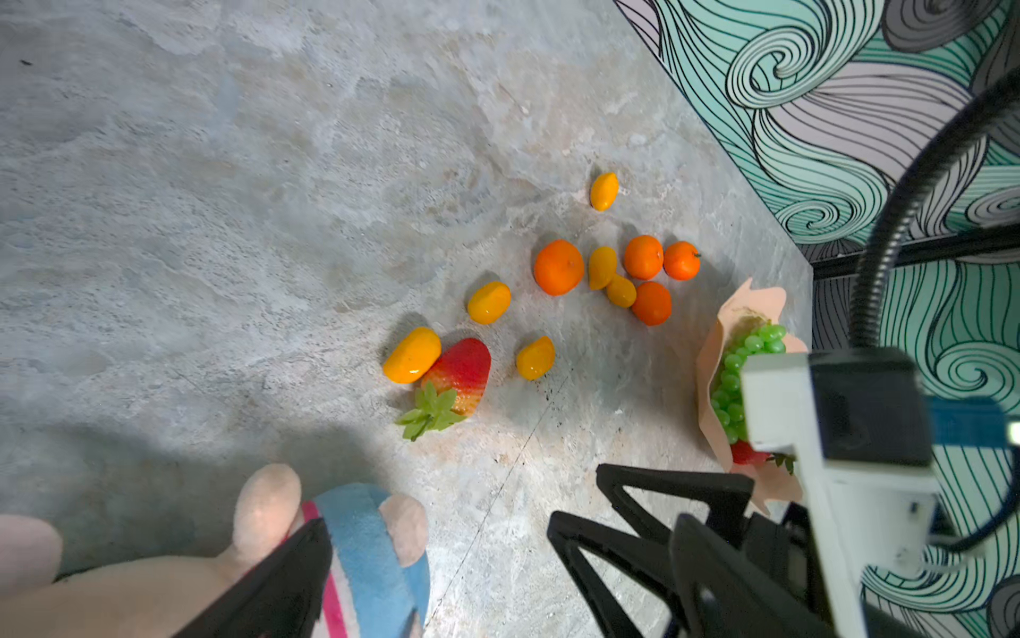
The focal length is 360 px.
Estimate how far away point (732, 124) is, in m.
0.551
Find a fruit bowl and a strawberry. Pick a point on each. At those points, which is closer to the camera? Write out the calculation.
Fruit bowl: pixel (749, 309), depth ~ 44.8 cm
Strawberry: pixel (448, 397), depth ~ 22.0 cm
Compare the depths: 22.0 < 44.8
Closer: strawberry
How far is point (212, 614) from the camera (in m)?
0.063
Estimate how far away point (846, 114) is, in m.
0.498
